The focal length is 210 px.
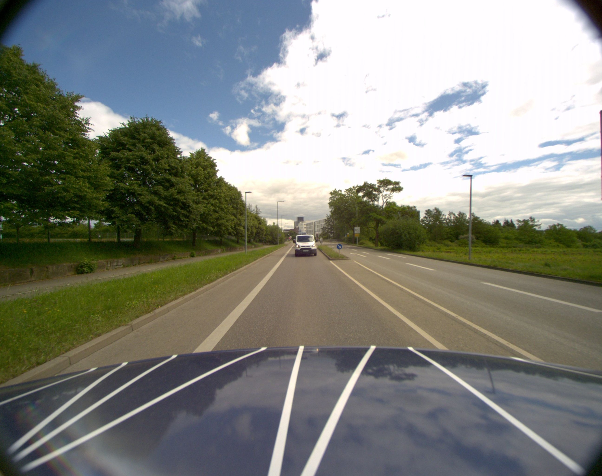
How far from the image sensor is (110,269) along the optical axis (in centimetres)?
1372

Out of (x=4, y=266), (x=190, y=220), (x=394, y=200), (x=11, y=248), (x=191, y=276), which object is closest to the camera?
(x=191, y=276)

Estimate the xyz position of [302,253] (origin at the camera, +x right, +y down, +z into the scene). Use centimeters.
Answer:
(3, 118, 1852)

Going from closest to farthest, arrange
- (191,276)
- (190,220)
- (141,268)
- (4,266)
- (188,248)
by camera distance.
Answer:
(191,276) → (4,266) → (141,268) → (190,220) → (188,248)

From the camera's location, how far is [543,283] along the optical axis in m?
7.73

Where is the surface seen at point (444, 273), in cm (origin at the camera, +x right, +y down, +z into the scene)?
(657, 151, 976)

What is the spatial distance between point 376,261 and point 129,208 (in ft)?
57.7

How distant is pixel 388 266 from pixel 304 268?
4.70 meters

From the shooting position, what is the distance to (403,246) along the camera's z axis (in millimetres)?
23309

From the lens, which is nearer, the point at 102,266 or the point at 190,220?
the point at 102,266

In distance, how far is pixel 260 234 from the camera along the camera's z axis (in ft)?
172

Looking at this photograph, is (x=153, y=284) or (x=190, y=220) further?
(x=190, y=220)

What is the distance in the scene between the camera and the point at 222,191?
25.4 meters

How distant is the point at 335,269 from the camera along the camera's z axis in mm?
10559

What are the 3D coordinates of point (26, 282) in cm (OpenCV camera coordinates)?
(-1250, 190, 958)

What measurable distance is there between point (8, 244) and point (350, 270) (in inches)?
706

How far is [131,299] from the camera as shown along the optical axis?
5.41 metres

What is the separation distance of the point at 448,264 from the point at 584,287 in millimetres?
5812

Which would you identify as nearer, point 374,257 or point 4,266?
point 4,266

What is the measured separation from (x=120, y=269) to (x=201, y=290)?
11.9 m

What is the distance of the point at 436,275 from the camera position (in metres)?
9.14

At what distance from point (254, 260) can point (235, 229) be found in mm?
20504

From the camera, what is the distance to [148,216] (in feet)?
57.9
